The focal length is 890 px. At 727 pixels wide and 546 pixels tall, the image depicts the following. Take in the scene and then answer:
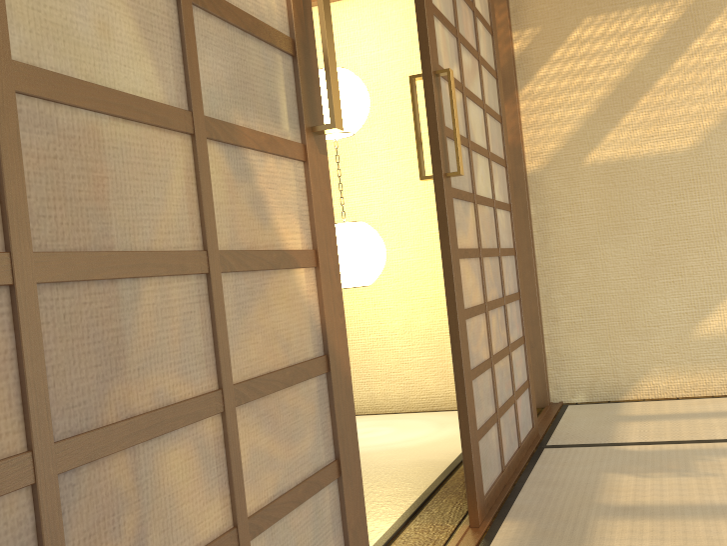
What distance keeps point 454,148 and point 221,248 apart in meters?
1.65

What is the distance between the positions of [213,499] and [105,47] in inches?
21.9

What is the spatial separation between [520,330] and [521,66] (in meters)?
1.58

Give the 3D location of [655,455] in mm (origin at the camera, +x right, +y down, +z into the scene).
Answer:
(1021, 638, 3130)

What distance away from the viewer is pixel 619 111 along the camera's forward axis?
4.39 meters

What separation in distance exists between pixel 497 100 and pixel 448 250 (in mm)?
1354

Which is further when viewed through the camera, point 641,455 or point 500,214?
point 500,214

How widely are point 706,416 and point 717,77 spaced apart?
1614 millimetres

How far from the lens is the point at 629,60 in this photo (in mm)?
4372

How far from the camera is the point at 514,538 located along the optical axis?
2340 millimetres

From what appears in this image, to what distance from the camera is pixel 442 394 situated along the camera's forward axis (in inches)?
184

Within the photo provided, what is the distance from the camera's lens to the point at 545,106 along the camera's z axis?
4502mm

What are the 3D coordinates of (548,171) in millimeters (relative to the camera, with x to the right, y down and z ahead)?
(929, -509, 4506)

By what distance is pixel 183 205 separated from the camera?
43.5 inches

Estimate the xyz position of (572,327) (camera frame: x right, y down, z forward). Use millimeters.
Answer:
(1048, 274, 4488)

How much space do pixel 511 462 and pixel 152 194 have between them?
2287 mm

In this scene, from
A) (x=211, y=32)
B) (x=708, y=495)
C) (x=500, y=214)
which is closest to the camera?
(x=211, y=32)

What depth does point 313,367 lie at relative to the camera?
144 cm

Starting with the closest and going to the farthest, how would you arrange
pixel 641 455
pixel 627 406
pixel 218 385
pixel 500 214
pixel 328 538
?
pixel 218 385
pixel 328 538
pixel 641 455
pixel 500 214
pixel 627 406

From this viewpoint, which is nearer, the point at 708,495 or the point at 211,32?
the point at 211,32

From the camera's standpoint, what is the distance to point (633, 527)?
92.1 inches

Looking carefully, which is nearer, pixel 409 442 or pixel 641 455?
pixel 641 455

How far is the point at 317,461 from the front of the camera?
4.70 ft
